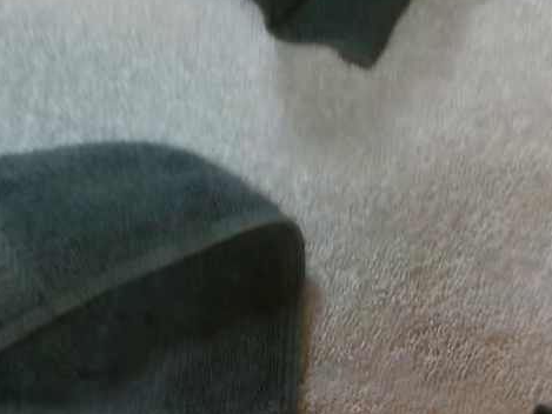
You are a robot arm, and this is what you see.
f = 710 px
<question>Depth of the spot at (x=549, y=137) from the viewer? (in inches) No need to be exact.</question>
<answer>approximately 14 in</answer>
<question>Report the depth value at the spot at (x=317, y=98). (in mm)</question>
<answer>approximately 358 mm</answer>
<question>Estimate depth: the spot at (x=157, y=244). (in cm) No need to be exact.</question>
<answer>approximately 33 cm</answer>
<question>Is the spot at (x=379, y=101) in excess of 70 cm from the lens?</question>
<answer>nope</answer>
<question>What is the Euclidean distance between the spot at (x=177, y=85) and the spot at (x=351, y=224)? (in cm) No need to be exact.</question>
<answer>approximately 11 cm</answer>
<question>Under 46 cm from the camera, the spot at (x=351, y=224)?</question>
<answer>yep</answer>
